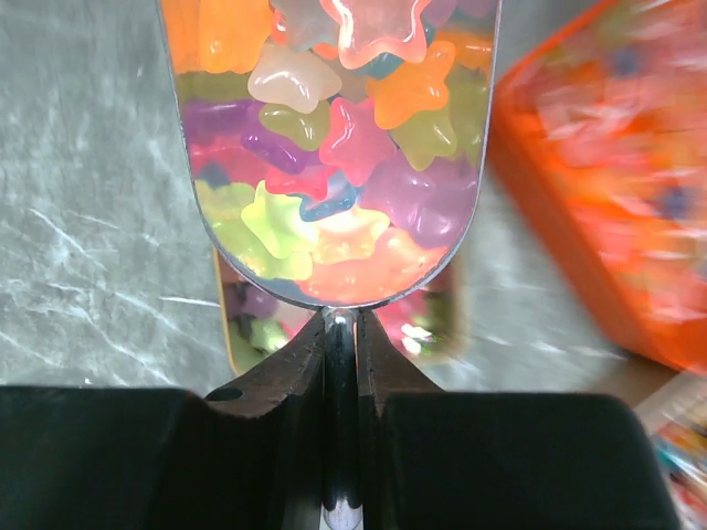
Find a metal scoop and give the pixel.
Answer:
(340,443)

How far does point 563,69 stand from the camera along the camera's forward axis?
0.820 ft

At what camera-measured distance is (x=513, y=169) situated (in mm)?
235

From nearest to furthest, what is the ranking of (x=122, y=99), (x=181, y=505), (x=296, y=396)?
(x=181, y=505), (x=296, y=396), (x=122, y=99)

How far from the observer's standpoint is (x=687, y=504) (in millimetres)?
275

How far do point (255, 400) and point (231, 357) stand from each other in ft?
0.65

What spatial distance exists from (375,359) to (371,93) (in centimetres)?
6.2

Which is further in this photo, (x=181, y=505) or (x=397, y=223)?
(x=397, y=223)

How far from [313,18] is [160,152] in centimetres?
17.9

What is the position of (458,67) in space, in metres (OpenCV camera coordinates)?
(0.022, -0.045, 0.099)

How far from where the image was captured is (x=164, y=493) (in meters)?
0.03

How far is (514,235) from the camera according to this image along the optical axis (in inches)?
10.34

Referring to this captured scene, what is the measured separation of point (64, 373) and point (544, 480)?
292 mm

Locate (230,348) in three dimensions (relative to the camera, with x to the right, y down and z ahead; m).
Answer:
(-0.076, 0.049, 0.252)

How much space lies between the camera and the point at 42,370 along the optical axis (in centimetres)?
24.9

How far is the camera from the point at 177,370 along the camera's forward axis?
0.25 metres

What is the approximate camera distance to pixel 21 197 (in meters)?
0.24

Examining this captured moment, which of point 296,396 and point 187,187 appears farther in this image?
point 187,187
